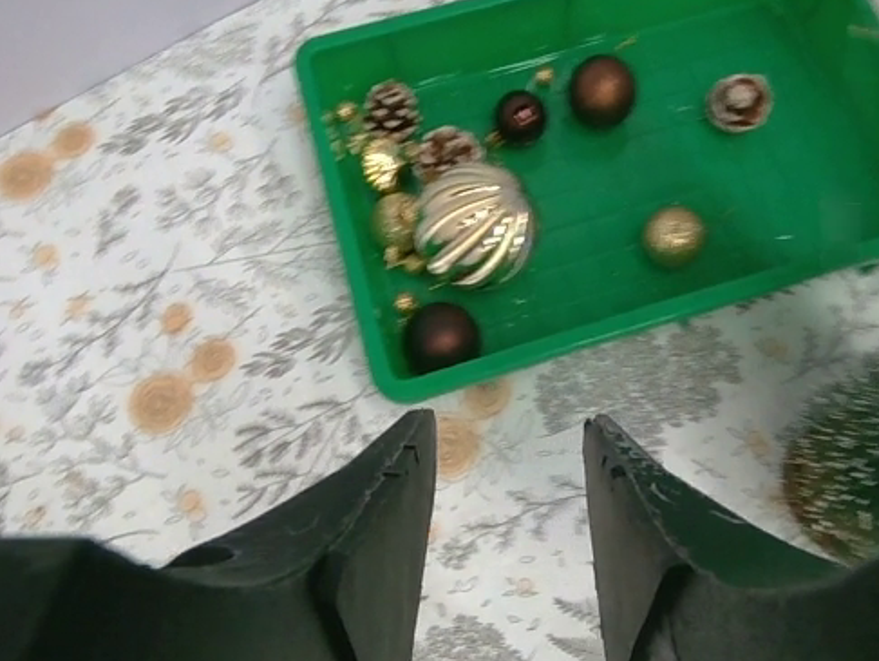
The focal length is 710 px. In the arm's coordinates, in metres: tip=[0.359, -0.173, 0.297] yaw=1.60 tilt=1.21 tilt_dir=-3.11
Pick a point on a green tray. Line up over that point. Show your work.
Green tray: pixel (852, 174)
Where the gripper would land: (513, 531)
Gap right in the image ≈ 0.230 m
Gap up in the image ≈ 0.234 m
Image right, in the arm's axes = (cos(yaw), sin(yaw)) = (cos(1.60), sin(1.60)) = (-0.029, 1.000)
Image up, in the arm's axes = (-sin(yaw), cos(yaw)) = (-1.000, -0.029)
Move = gap right × image right + gap up × image up = 0.230 × (-0.029, 1.000) + 0.234 × (-1.000, -0.029) = (-0.241, 0.223) m
Target = tip + move = (0.359, -0.173) + (-0.241, 0.223) = (0.118, 0.050) m
Distance to move = √((-0.241)² + 0.223²) = 0.328 m
Lined up before moving (within 0.02 m)? 0.328 ≥ 0.02, so no
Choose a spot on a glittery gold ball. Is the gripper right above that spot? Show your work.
Glittery gold ball: pixel (677, 232)
Where the gripper would land: (513, 531)
Gap right in the image ≈ 0.099 m
Gap up in the image ≈ 0.173 m
Image right, in the arm's axes = (cos(yaw), sin(yaw)) = (cos(1.60), sin(1.60)) = (-0.029, 1.000)
Image up, in the arm's axes = (-sin(yaw), cos(yaw)) = (-1.000, -0.029)
Move = gap right × image right + gap up × image up = 0.099 × (-0.029, 1.000) + 0.173 × (-1.000, -0.029) = (-0.176, 0.094) m
Target = tip + move = (0.359, -0.173) + (-0.176, 0.094) = (0.183, -0.079) m
Distance to move = √((-0.176)² + 0.094²) = 0.200 m
Lined up (within 0.02 m)? 0.200 ≥ 0.02, so no
